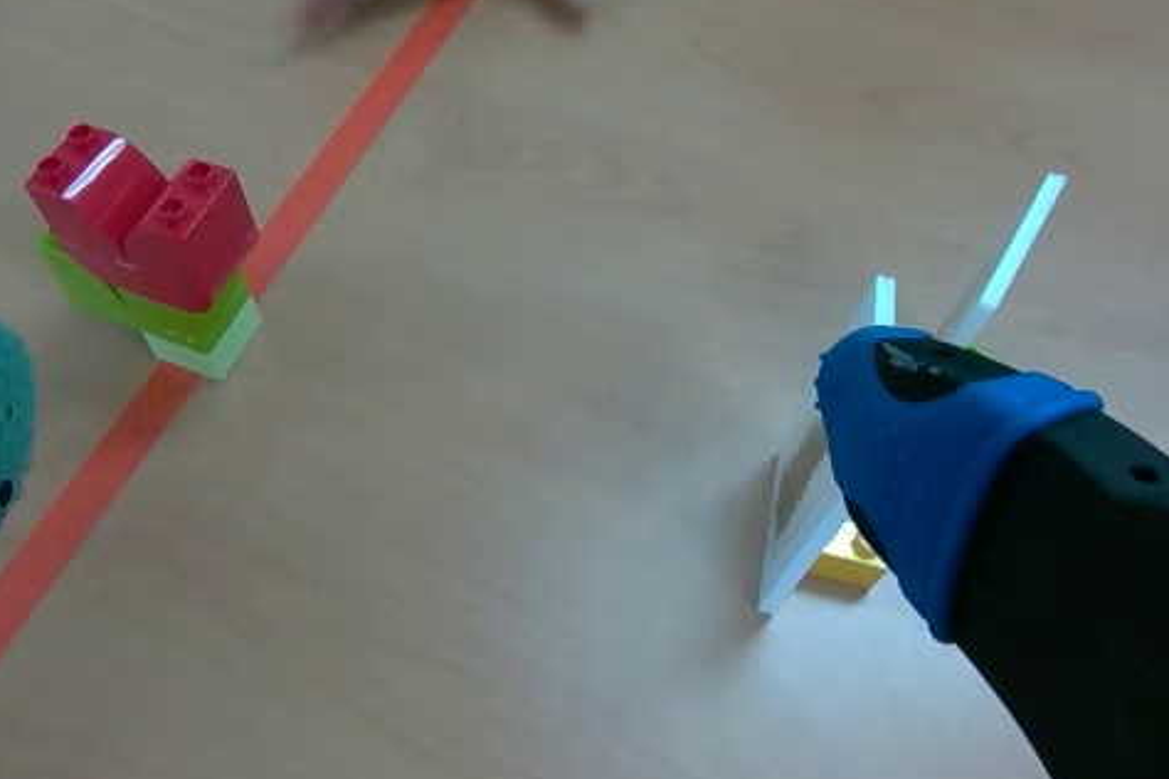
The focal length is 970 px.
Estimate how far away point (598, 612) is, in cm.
34.0
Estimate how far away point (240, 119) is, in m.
0.471
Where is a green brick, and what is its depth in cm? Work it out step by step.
Location: (90, 294)
Endpoints: (39, 251), (131, 326)
Span in pixels = sqrt((131 - 39)^2 + (326 - 251)^2) = 119 px
Real span: about 4.4 cm
Distance from the camera = focal length * real span / span in pixels = 970 * 4.4 / 119 = 35.9 cm
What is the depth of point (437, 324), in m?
0.406
